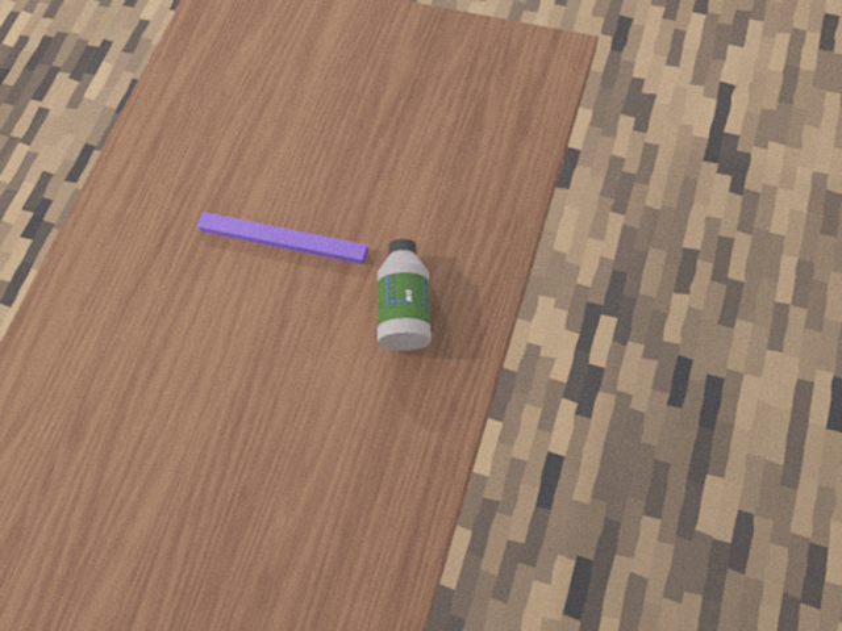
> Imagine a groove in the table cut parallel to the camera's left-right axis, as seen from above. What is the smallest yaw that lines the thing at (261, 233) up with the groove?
Roughly 15 degrees.
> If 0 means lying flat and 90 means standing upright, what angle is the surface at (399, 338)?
Roughly 89 degrees.
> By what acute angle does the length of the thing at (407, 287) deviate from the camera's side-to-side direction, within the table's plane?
Roughly 88 degrees.
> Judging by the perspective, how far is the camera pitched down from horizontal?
Roughly 68 degrees.
